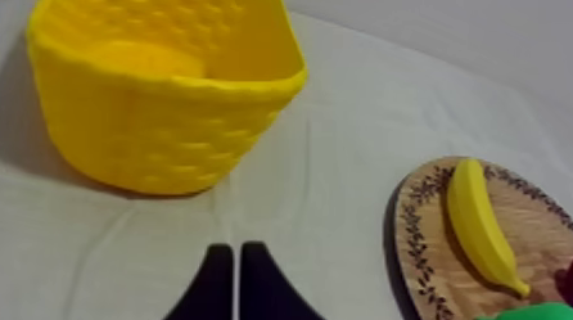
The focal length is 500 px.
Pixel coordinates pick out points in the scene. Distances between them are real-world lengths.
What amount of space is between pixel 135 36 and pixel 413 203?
317mm

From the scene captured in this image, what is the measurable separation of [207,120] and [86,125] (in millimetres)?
79

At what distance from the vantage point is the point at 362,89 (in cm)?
60.5

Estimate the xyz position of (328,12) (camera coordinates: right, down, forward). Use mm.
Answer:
(63, -214, 700)

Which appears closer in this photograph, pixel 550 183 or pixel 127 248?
pixel 127 248

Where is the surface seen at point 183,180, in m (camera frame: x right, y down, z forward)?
(-0.074, 0.015, 0.352)

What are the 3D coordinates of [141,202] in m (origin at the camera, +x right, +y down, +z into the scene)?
(-0.106, 0.031, 0.356)

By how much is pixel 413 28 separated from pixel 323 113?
0.956ft

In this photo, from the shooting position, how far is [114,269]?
30.6 cm

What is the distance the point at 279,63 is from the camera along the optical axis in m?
0.376

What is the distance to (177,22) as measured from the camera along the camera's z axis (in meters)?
0.479

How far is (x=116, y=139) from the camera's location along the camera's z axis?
30.7 centimetres

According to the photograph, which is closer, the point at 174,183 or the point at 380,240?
the point at 174,183

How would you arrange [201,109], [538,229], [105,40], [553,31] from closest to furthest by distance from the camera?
[201,109] < [105,40] < [538,229] < [553,31]

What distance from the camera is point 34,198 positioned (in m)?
0.319

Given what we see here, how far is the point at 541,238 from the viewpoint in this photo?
1.660 feet

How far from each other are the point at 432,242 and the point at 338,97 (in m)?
0.216

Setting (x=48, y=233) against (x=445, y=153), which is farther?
(x=445, y=153)

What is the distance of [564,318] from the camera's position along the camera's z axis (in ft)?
1.098

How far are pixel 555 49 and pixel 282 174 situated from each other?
62.6cm

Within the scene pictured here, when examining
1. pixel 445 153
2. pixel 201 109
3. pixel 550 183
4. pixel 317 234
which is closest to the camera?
pixel 201 109

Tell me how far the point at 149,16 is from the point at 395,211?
11.85 inches

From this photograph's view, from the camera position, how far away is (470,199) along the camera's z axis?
0.441m
